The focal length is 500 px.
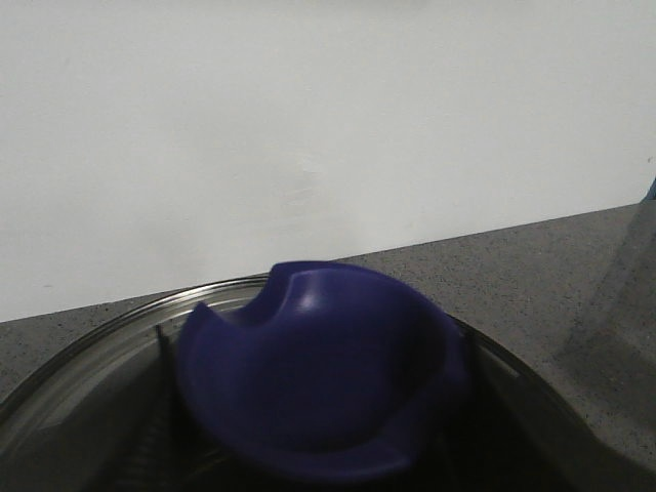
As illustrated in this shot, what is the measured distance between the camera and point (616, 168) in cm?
59.1

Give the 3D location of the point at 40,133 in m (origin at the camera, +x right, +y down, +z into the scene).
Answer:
(-0.174, -0.056, 0.309)

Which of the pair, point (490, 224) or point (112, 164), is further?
point (490, 224)

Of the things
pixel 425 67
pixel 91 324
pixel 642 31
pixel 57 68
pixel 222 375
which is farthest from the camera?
pixel 642 31

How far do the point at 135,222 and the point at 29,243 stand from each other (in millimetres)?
68

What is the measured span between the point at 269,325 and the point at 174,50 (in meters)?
0.25

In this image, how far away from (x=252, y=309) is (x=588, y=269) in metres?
0.50

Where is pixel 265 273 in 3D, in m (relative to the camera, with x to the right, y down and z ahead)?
(-0.054, 0.041, 0.436)

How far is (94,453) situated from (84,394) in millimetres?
87

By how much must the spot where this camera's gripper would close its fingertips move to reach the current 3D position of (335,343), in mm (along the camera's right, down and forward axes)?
(2, -5, 3)

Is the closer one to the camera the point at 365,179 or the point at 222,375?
the point at 222,375

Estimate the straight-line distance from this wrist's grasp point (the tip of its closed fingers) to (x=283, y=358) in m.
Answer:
0.01

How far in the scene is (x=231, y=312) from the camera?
117 mm

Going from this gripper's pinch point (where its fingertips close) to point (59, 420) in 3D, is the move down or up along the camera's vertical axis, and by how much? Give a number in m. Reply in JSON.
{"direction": "down", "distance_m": 0.020}

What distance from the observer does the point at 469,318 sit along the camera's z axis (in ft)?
1.45

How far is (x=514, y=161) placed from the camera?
20.10 inches

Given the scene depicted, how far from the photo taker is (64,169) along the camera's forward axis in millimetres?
327

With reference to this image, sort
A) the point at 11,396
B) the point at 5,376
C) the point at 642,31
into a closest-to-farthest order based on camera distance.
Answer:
the point at 11,396
the point at 5,376
the point at 642,31

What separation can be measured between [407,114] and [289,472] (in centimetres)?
37.1

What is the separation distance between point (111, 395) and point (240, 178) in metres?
0.31

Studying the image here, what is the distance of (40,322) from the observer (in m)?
0.37

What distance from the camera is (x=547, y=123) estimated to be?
0.50 m

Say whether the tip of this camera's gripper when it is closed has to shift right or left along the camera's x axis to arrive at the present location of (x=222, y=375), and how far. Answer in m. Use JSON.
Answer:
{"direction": "left", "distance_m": 0.021}

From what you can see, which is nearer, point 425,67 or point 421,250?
point 425,67

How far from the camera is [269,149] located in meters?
0.38

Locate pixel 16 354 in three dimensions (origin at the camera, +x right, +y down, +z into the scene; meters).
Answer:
(-0.213, 0.088, 0.349)

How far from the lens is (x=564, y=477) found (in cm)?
6.6
